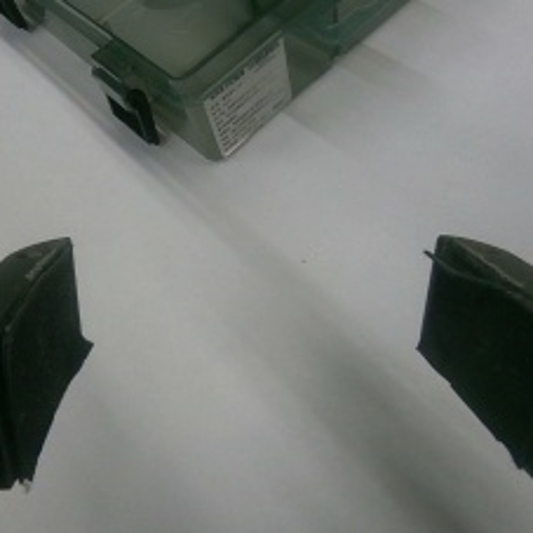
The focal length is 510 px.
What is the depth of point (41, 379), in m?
0.08
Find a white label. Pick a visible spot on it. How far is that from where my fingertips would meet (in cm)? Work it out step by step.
Where the fingertips would meet: at (255, 311), depth ≈ 11.2 cm
White label: at (252, 95), depth ≈ 17.4 cm
Forward = object depth − fingertip depth = 17.4 − 11.2 = 6.2 cm
Right of the fingertips ≈ 0.4 cm
Down from the fingertips ≈ -7.0 cm
Total distance = √(forward² + right² + down²) = √(6.2² + 0.4² + (-7.0)²) = 9.4 cm
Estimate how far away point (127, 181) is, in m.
0.19
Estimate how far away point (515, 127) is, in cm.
16.4
